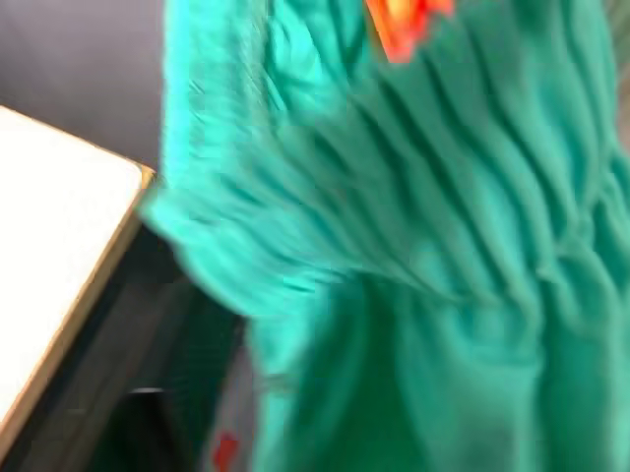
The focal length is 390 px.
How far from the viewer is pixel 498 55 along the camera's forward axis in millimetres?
74

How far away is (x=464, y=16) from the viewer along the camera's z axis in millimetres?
73

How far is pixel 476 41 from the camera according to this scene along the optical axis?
2.93 inches
